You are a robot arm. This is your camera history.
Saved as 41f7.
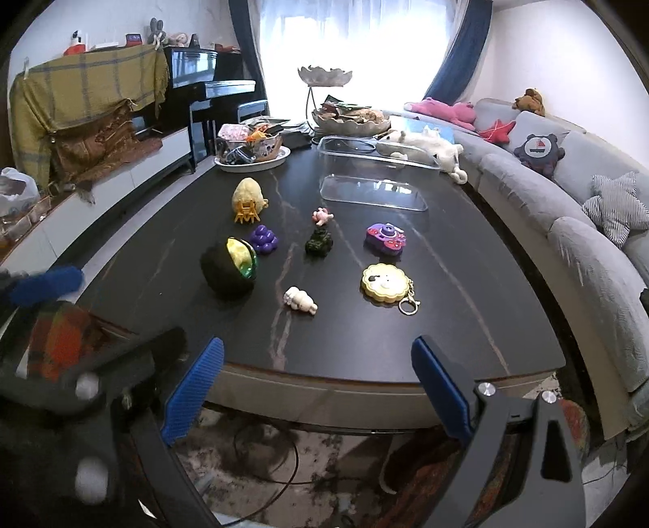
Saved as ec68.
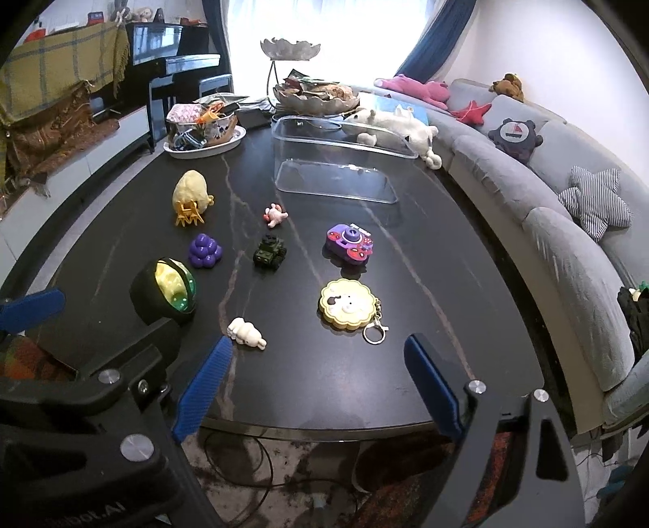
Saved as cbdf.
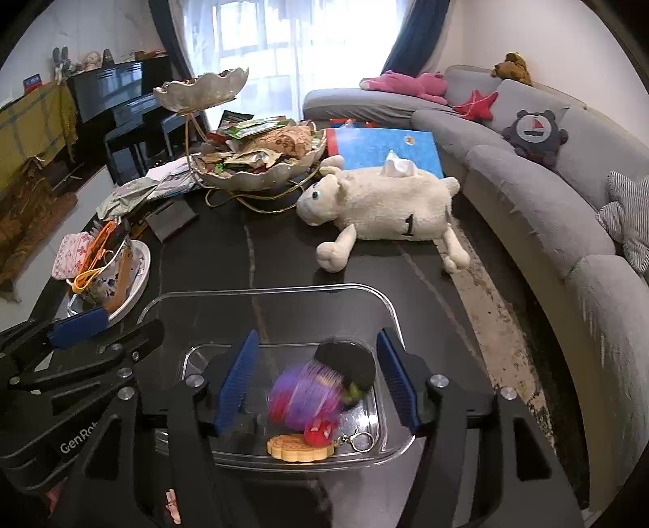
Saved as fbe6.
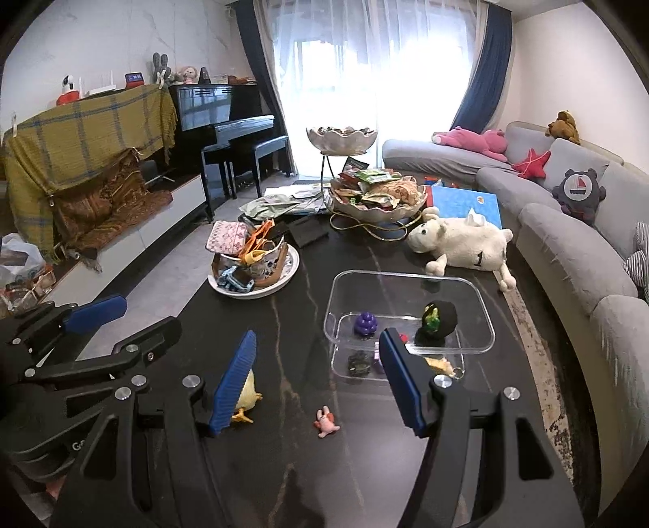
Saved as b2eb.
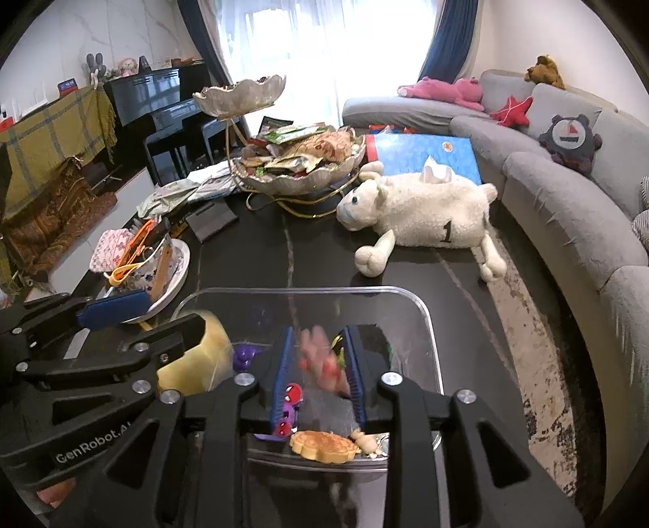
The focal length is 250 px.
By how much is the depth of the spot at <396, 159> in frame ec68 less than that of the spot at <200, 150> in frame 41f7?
165.6cm

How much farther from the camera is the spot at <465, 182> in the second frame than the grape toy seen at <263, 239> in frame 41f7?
78.1cm

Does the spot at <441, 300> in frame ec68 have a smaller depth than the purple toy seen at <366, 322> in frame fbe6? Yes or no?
yes

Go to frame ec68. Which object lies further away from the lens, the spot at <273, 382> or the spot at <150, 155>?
the spot at <150, 155>

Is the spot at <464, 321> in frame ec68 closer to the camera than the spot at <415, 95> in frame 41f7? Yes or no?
yes

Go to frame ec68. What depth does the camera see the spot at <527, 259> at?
about 69.6cm

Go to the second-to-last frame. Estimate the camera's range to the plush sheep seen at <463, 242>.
about 50.1cm

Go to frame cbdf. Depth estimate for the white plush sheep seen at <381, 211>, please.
about 36.0cm

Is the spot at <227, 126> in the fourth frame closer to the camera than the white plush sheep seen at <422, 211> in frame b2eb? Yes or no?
no

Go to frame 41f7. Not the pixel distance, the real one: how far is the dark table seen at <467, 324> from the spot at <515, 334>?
about 7.7cm

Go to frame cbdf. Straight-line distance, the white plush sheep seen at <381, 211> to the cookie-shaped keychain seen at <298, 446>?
about 32.1cm

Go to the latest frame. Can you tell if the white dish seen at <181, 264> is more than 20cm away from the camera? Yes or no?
yes

